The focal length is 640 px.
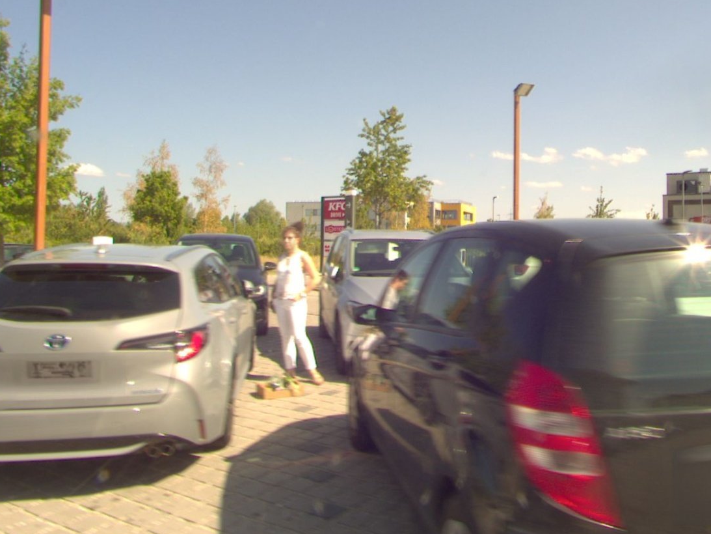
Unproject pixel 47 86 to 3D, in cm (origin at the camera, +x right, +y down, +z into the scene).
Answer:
(-539, -310, 1188)

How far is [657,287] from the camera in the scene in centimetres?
189

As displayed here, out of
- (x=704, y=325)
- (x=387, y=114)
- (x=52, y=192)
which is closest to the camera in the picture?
(x=704, y=325)

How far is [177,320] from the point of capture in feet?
13.6

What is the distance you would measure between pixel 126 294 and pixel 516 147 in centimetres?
1593

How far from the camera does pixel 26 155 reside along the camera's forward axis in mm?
12079

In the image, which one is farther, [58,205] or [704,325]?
[58,205]

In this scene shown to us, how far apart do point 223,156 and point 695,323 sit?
52.5 m

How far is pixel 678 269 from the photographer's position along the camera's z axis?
193 cm

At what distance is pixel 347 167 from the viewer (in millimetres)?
22236

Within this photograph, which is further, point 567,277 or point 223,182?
point 223,182

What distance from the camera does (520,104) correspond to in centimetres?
1843

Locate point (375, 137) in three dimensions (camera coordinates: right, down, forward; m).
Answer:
(0.75, -4.51, 22.95)

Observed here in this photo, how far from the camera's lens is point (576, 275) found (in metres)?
2.05

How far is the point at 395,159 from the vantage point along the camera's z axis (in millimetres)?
22343

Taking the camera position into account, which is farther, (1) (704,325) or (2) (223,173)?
(2) (223,173)

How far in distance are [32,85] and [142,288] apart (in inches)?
409

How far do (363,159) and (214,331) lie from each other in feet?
62.8

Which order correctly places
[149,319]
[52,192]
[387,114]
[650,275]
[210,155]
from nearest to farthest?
[650,275]
[149,319]
[52,192]
[387,114]
[210,155]

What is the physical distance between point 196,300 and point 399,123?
19135 millimetres

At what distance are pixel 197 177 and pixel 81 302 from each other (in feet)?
166

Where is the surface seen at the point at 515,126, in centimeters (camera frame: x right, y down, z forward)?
(479, -401, 1846)

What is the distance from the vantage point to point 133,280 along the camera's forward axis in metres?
4.32
